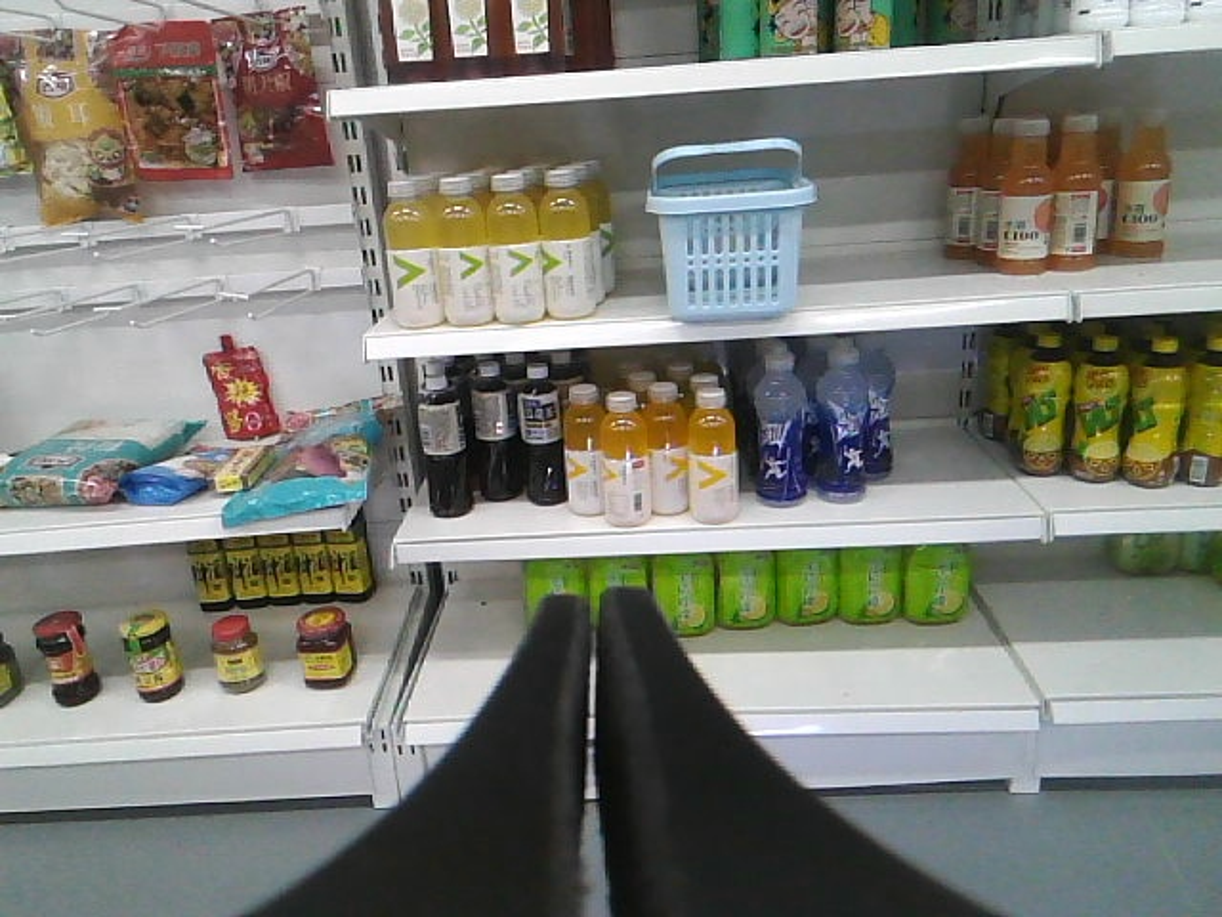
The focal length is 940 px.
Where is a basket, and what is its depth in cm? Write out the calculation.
Location: (730, 230)
Endpoints: (660, 236), (800, 225)
Apparent size = sqrt((800 - 660)^2 + (236 - 225)^2) = 140 px
Actual size: about 16.4 cm
Depth = focal length * actual size / apparent size = 940 * 16.4 / 140 = 110.1 cm
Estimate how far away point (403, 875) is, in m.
0.062
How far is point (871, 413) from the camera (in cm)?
136.1
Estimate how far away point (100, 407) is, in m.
1.622
